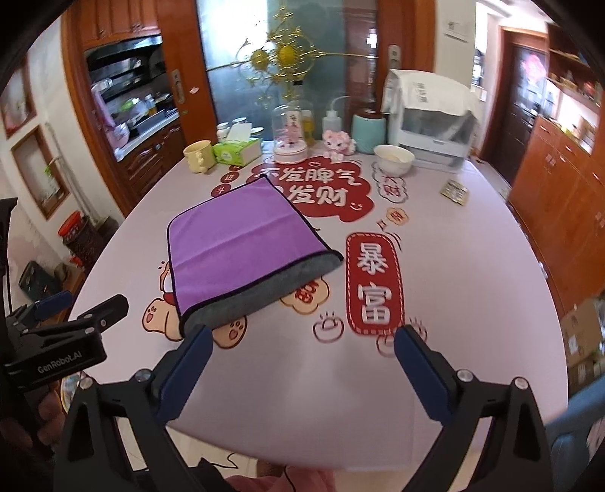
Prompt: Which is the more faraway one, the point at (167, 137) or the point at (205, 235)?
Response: the point at (167, 137)

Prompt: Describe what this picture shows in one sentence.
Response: A purple cloth with a grey edge lies on a pale table decorated with red Chinese characters, with household items along the far side and black robotic gripper arms in the foreground.

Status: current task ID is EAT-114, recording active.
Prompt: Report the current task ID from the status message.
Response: The current task ID is EAT-114.

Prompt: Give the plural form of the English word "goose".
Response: Geese

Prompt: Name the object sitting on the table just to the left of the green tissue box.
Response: A yellow mug

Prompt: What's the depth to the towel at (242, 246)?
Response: around 17.2 inches

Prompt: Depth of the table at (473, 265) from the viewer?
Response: around 15.0 inches

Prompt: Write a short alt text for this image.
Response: Robot arms facing a purple cloth spread on a home dining table.

